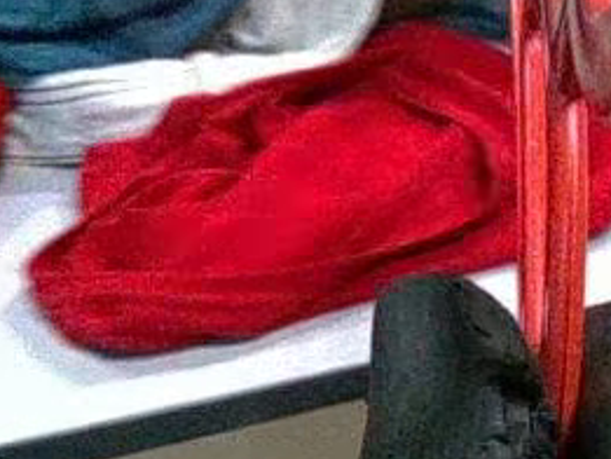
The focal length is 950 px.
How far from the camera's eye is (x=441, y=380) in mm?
69

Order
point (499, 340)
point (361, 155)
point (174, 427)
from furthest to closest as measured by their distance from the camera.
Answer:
point (361, 155), point (174, 427), point (499, 340)

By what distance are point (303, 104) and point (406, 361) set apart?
36.5 centimetres

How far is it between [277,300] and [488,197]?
3.88 inches

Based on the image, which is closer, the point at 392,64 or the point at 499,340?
the point at 499,340

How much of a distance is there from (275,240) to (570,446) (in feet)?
0.902

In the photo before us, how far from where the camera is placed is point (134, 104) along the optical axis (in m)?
0.436

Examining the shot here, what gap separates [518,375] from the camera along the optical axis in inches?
2.75

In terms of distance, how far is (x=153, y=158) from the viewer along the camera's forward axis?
410 millimetres

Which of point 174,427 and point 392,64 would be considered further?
point 392,64

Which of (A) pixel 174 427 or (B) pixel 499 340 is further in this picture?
(A) pixel 174 427

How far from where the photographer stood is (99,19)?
47.2cm

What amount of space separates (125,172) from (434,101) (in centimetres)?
13.6

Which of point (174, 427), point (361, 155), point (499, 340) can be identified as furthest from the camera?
point (361, 155)

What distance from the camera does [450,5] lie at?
1.572 ft

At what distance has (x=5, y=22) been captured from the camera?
448 millimetres

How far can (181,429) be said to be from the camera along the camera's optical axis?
29.9 cm

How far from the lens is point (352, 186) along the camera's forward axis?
0.378m

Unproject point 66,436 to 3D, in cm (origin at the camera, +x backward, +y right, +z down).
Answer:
(-29.3, -6.8, 6.1)

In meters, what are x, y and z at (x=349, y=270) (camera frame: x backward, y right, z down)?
(-0.338, 0.017, 0.015)

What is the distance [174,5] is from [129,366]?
228 millimetres

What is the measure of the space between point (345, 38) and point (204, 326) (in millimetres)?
173

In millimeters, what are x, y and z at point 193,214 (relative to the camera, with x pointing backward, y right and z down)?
(-356, -39, -5)
